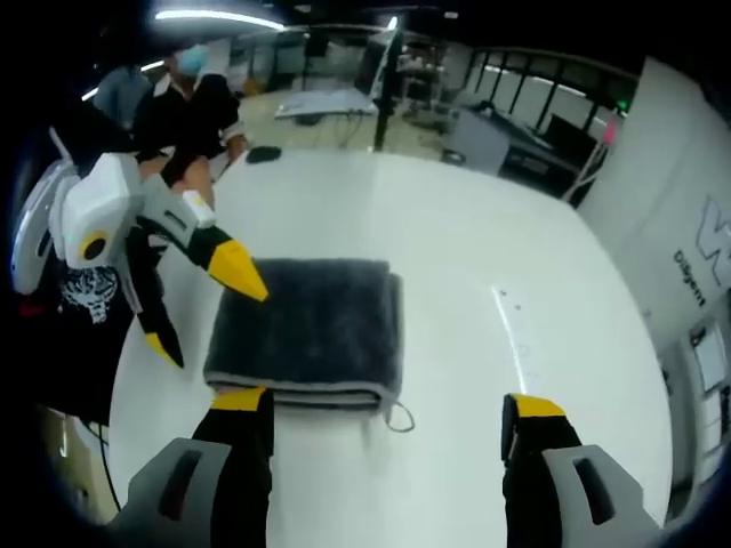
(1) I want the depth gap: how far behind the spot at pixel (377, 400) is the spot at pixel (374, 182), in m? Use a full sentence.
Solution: Relative to the camera, the spot at pixel (374, 182) is deeper than the spot at pixel (377, 400) by 0.310 m.
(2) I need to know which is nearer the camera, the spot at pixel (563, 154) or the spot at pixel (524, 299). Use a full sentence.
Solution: In the depth comparison of the spot at pixel (563, 154) and the spot at pixel (524, 299), the closer one is the spot at pixel (524, 299).
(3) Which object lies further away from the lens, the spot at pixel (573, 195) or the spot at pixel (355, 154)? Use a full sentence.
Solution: Between the spot at pixel (355, 154) and the spot at pixel (573, 195), the one that lies farther from the camera is the spot at pixel (573, 195).
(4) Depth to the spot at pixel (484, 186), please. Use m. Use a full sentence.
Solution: From the lens, the spot at pixel (484, 186) is about 0.604 m away.
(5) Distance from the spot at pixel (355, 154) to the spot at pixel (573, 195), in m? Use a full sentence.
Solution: Between the spot at pixel (573, 195) and the spot at pixel (355, 154), the distance is 2.536 m.
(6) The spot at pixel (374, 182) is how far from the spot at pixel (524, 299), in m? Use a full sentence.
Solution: The distance from the spot at pixel (524, 299) to the spot at pixel (374, 182) is 0.391 m.
